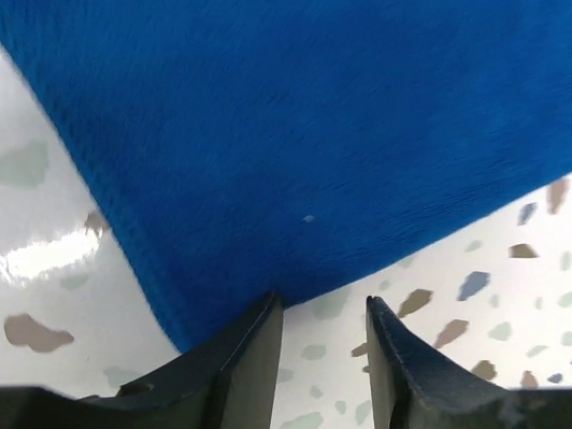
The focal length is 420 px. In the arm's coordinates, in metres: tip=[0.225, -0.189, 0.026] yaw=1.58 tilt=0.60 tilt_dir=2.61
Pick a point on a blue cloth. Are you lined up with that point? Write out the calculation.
Blue cloth: pixel (287, 131)
Where the gripper would land if lowered straight down: (309, 283)
Offset right in the picture ~ -0.006 m
Offset up in the picture ~ 0.058 m
Picture right, in the arm's axes = (cos(yaw), sin(yaw)) = (cos(1.58), sin(1.58)) = (-0.009, 1.000)
Picture up, in the arm's axes = (-sin(yaw), cos(yaw)) = (-1.000, -0.009)
Move = offset right * picture right + offset up * picture up = -0.006 * (-0.009, 1.000) + 0.058 * (-1.000, -0.009) = (-0.058, -0.007) m
Goal = tip + move = (0.225, -0.189) + (-0.058, -0.007) = (0.167, -0.196) m
Length of the move = sqrt((-0.058)**2 + (-0.007)**2) = 0.058 m
Lined up (within 0.02 m)? 0.058 >= 0.02, so no
